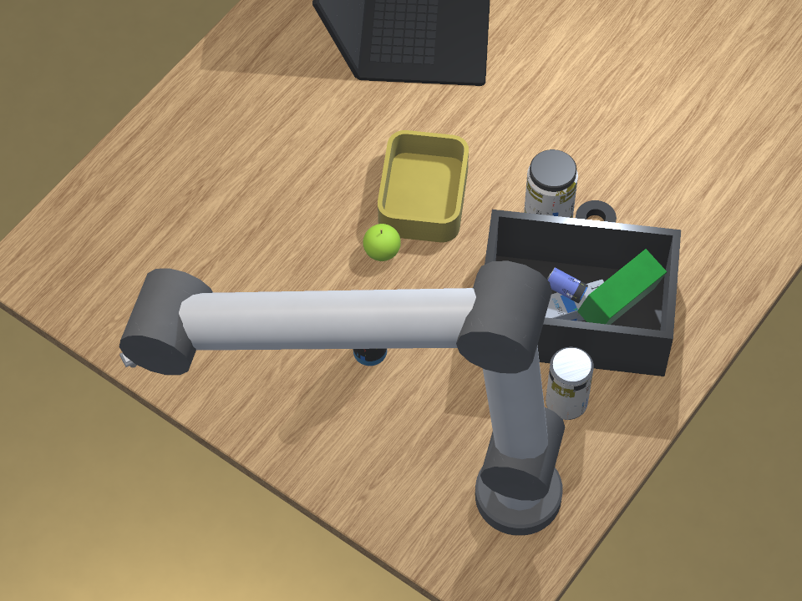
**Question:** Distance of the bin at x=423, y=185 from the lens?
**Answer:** 3.17 m

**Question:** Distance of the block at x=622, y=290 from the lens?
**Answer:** 2.93 m

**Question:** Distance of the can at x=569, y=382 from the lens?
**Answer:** 2.84 m

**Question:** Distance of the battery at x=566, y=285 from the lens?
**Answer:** 2.98 m

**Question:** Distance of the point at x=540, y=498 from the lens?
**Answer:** 2.73 m

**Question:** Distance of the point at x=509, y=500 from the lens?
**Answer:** 2.81 m

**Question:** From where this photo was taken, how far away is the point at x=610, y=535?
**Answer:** 3.60 m

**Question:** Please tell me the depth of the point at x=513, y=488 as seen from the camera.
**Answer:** 2.73 m

